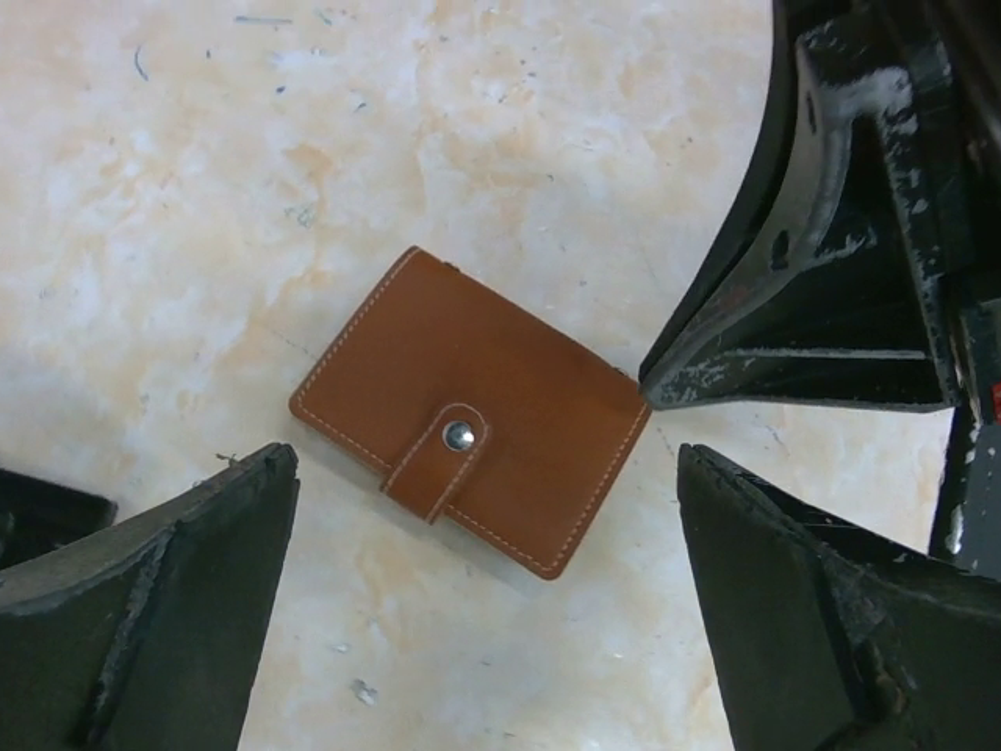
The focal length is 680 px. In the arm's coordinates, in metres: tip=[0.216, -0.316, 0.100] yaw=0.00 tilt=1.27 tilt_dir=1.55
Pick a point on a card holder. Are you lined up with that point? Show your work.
Card holder: pixel (466, 399)
Going straight down, the gripper lands at: (472, 521)
Offset right in the picture: about -0.003 m
Offset up in the picture: about 0.040 m
Picture right, in the arm's axes = (cos(yaw), sin(yaw)) = (cos(0.00), sin(0.00)) = (1.000, 0.000)
Picture up, in the arm's axes = (-sin(yaw), cos(yaw)) = (0.000, 1.000)
Move = offset right * picture right + offset up * picture up = -0.003 * (1.000, 0.000) + 0.040 * (0.000, 1.000) = (-0.003, 0.040) m
New position = tip + move = (0.216, -0.316) + (-0.003, 0.040) = (0.213, -0.276) m
Distance to move = sqrt((-0.003)^2 + 0.040^2) = 0.040 m
Lined up (within 0.02 m)? 0.040 >= 0.02, so no
